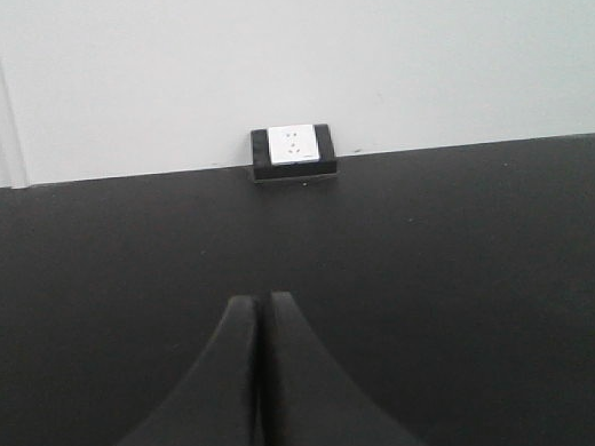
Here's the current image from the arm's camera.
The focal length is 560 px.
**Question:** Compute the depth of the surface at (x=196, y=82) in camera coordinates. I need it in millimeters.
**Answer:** ~972 mm

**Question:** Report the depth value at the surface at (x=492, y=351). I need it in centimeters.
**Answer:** ~52.8 cm

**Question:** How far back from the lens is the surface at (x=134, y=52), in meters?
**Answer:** ~0.933 m

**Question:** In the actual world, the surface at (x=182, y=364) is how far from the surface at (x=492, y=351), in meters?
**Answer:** ~0.281 m

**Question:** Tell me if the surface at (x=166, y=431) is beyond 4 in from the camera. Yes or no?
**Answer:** No

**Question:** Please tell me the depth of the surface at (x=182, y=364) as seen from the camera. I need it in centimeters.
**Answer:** ~52.7 cm

